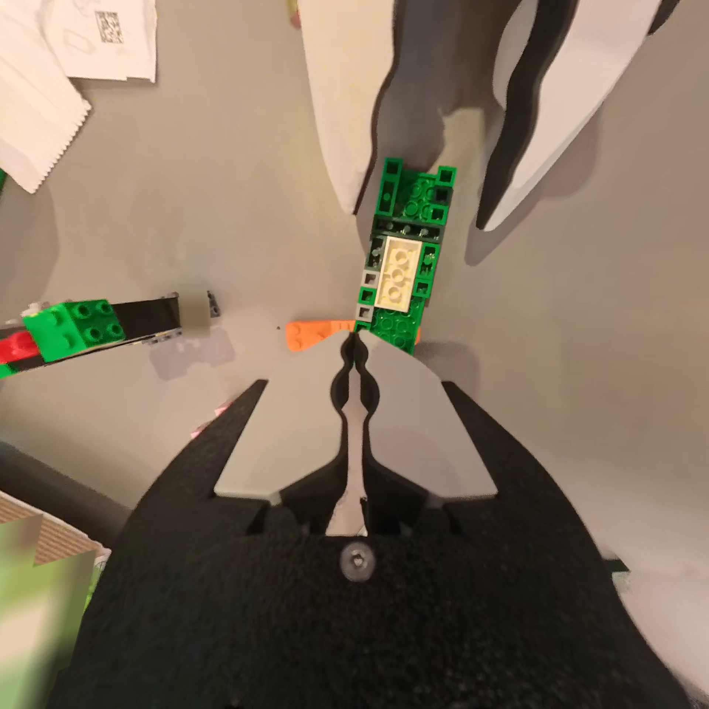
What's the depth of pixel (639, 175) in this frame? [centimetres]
13.5 centimetres
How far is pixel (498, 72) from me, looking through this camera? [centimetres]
12.6 centimetres
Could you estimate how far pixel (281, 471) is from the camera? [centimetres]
6.8 centimetres
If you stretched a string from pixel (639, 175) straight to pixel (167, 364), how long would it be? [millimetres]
268 millimetres
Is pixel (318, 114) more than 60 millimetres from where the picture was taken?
yes
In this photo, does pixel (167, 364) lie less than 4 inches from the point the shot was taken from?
no
